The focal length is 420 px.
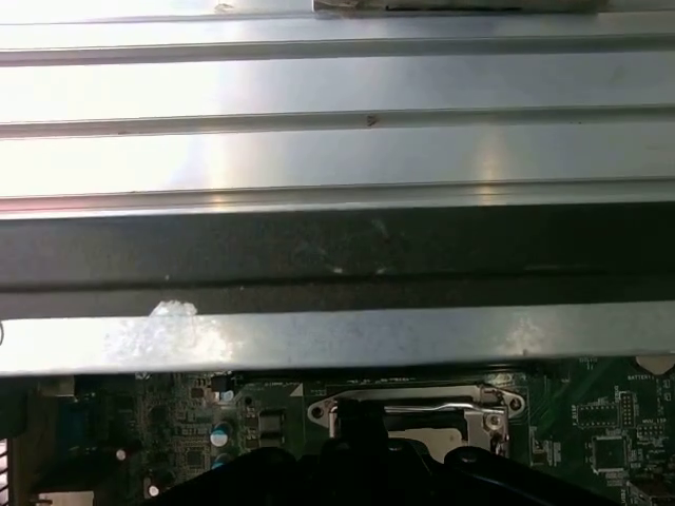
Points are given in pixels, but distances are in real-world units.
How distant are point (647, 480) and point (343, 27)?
27.5 centimetres

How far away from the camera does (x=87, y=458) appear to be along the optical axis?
0.618 feet

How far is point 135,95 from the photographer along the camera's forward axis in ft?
0.734

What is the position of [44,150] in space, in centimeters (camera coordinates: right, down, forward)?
(-15.6, -5.8, 22.3)

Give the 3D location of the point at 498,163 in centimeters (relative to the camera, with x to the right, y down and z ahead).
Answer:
(8.9, -5.1, 22.8)

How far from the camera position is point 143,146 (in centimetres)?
22.4

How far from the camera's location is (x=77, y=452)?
18.8 centimetres

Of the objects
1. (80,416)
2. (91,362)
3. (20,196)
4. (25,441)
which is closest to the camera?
(91,362)

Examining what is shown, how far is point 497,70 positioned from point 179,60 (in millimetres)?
173

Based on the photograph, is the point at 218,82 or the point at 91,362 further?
the point at 218,82

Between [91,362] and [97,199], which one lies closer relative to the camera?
[91,362]

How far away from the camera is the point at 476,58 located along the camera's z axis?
0.747 ft

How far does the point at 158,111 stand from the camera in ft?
0.734

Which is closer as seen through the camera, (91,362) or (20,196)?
(91,362)

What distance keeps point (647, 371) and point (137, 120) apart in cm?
28.6

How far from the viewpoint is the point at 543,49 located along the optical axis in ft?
0.750

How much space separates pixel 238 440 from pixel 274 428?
0.019m

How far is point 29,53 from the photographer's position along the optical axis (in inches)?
8.83

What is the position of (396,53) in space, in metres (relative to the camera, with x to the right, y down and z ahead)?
(0.033, -0.112, 0.228)

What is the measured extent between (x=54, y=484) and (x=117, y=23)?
227mm

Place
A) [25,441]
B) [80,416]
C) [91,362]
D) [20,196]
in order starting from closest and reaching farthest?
[91,362], [25,441], [80,416], [20,196]

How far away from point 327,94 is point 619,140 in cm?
16.3

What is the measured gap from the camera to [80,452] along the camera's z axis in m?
0.189
